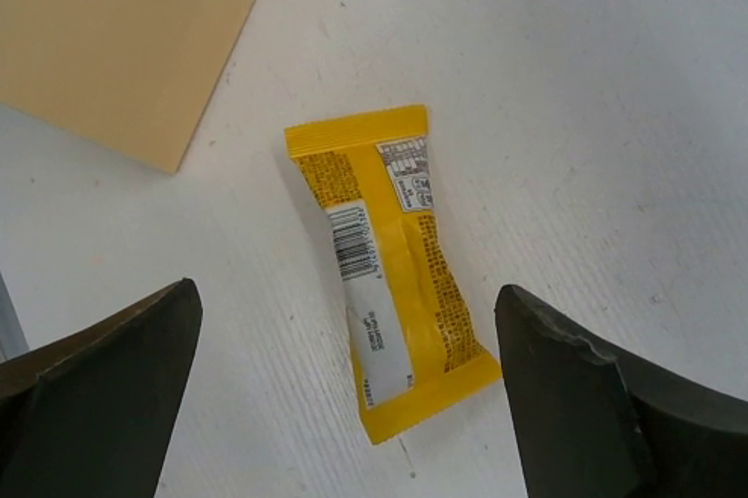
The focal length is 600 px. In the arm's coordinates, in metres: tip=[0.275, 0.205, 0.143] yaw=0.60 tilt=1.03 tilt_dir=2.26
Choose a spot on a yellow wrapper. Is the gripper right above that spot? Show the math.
Yellow wrapper: pixel (420, 359)
Going straight down, the gripper lands at: (390, 305)
Error right in the image ≈ 0.011 m
Error up in the image ≈ -0.022 m
Image right, in the arm's axes = (cos(yaw), sin(yaw)) = (cos(0.60), sin(0.60)) = (0.825, 0.565)
Image up, in the arm's axes = (-sin(yaw), cos(yaw)) = (-0.565, 0.825)
Move = error right * image right + error up * image up = 0.011 * (0.825, 0.565) + (-0.022) * (-0.565, 0.825) = (0.022, -0.012) m
Target = tip + move = (0.275, 0.205) + (0.022, -0.012) = (0.297, 0.193) m
Length of the move = sqrt(0.022^2 + (-0.012)^2) = 0.025 m
Lined up (within 0.02 m)? 0.025 >= 0.02, so no
